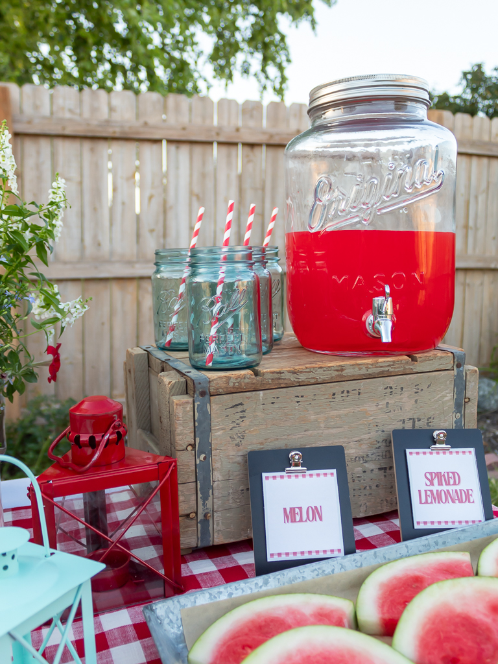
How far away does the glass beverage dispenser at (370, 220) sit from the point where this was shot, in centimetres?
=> 100.1
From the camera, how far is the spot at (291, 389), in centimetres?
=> 93.9
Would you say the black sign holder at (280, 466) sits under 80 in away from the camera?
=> Yes.
